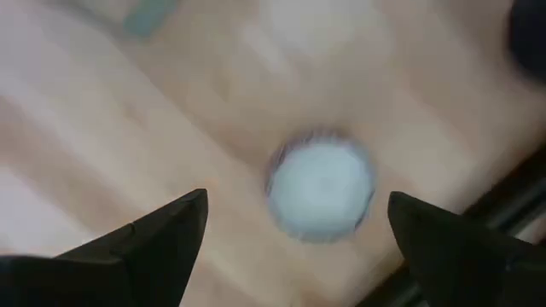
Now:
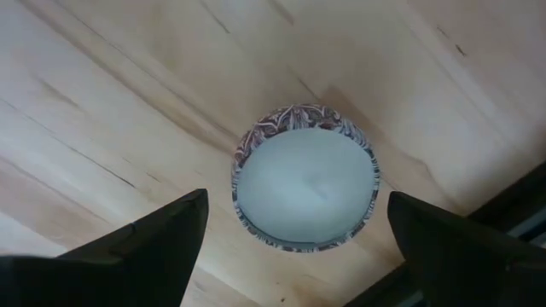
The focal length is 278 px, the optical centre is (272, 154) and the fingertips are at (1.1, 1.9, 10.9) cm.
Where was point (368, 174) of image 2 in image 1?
[364, 178]
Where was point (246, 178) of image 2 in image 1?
[277, 182]
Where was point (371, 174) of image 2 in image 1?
[367, 178]
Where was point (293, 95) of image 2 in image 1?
[311, 124]
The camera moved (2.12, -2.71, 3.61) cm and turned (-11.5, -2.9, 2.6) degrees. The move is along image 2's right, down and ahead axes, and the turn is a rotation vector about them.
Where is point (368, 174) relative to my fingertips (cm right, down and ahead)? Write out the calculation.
In image 1: (364, 178)
Lens distortion: small
Corrected for the turn = (364, 178) rotated by (11.5, 2.9, -2.6) degrees = (380, 117)
Shift in y = 117 - 174 = -57 px
Pixels from centre = 117 - 154 = -37 px
Depth = (focal length * move down - pixels from centre * move ahead) / shift = (278 * (-2.71) - (-37) * 3.61) / (-57) = (-753.38 - (-133.57)) / (-57) = -619.81 / (-57) = 10.9 cm
Right of the camera = (x - centre x) * depth / focal length = (368 - 272) * 10.9 / 278 = 3.8 cm
Down from the camera = (y - centre y) * depth / focal length = (174 - 154) * 10.9 / 278 = 0.8 cm
From the fingertips = (right, down, depth) - fingertips = (3.8, 0.8, 10.9) - (1.1, 1.9, 10.9) = (2.7, -1.1, 0.0) cm
Is that point where the fingertips would close? maybe
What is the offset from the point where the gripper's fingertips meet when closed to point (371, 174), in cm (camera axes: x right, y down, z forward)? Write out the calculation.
In image 1: (367, 178)
Lens distortion: small
Corrected for the turn = (367, 178) rotated by (11.5, 2.9, -2.6) degrees = (383, 117)
Shift in y = 117 - 174 = -57 px
Pixels from centre = 117 - 154 = -37 px
Depth = (focal length * move down - pixels from centre * move ahead) / shift = (278 * (-2.71) - (-37) * 3.61) / (-57) = (-753.38 - (-133.57)) / (-57) = -619.81 / (-57) = 10.9 cm
Right of the camera = (x - centre x) * depth / focal length = (371 - 272) * 10.9 / 278 = 3.9 cm
Down from the camera = (y - centre y) * depth / focal length = (174 - 154) * 10.9 / 278 = 0.8 cm
From the fingertips = (right, down, depth) - fingertips = (3.9, 0.8, 10.9) - (1.1, 1.9, 10.9) = (2.8, -1.1, 0.0) cm
Is that point where the fingertips would close? maybe
